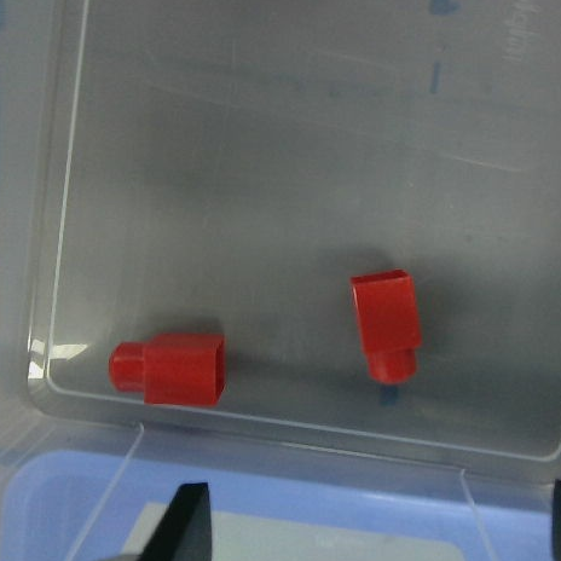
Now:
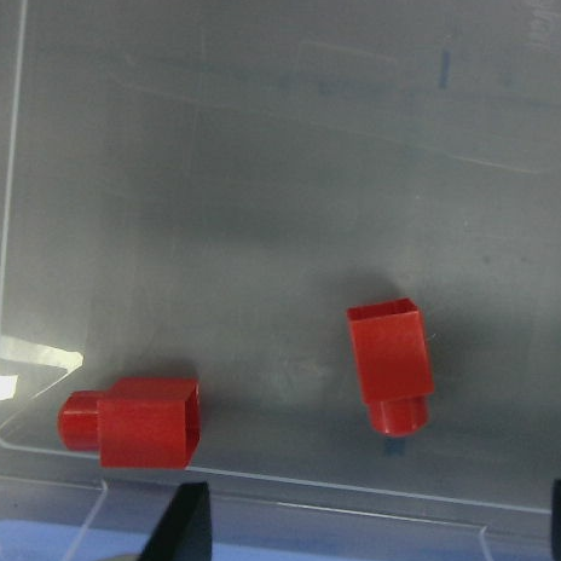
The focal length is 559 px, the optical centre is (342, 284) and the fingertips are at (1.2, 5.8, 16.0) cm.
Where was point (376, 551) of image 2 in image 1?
[371, 482]
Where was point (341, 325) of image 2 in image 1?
[344, 291]
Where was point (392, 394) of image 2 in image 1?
[387, 346]
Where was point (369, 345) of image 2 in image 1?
[369, 305]
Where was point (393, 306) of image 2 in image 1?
[390, 274]
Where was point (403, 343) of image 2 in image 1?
[398, 304]
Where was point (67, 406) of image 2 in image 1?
[116, 354]
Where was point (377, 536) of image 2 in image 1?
[372, 471]
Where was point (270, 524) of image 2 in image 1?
[282, 460]
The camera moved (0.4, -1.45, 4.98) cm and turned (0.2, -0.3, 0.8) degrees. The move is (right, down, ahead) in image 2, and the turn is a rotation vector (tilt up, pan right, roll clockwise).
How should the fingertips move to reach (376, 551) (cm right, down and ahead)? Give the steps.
In image 1: (371, 482)
Lens distortion: small
Without the rotation = (371, 482) rotated by (-0.2, 0.3, -0.8) degrees = (377, 484)
Shift in y = 484 − 551 = -67 px
Pixels from centre = 484 − 284 = 200 px
Depth = (focal length × move down − pixels from centre × move ahead) ÷ shift = (559 × (-1.45) − 200 × 4.98) ÷ (-67) = (-810.55 − 996) ÷ (-67) = -1806.55 ÷ (-67) = 27.0 cm
Right of the camera = (x − centre x) × depth ÷ focal length = (376 − 342) × 27.0 ÷ 559 = 1.6 cm
Down from the camera = (y − centre y) × depth ÷ focal length = (551 − 284) × 27.0 ÷ 559 = 12.9 cm
From the fingertips = (right, down, depth) − fingertips = (1.6, 12.9, 27.0) − (1.2, 5.8, 16.0) = (0.4, 7.1, 11.0) cm
Between the fingers? no
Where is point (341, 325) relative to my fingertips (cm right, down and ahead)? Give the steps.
In image 1: (344, 291)
Lens distortion: small
Without the rotation = (344, 291) rotated by (-0.2, 0.3, -0.8) degrees = (347, 293)
Shift in y = 293 − 325 = -32 px
Pixels from centre = 293 − 284 = 9 px
Depth = (focal length × move down − pixels from centre × move ahead) ÷ shift = (559 × (-1.45) − 9 × 4.98) ÷ (-32) = (-810.55 − 44.82) ÷ (-32) = -855.37 ÷ (-32) = 26.7 cm
Right of the camera = (x − centre x) × depth ÷ focal length = (341 − 342) × 26.7 ÷ 559 = 0.0 cm
Down from the camera = (y − centre y) × depth ÷ focal length = (325 − 284) × 26.7 ÷ 559 = 2.0 cm
From the fingertips = (right, down, depth) − fingertips = (0.0, 2.0, 26.7) − (1.2, 5.8, 16.0) = (-1.2, -3.8, 10.7) cm
Between the fingers? no
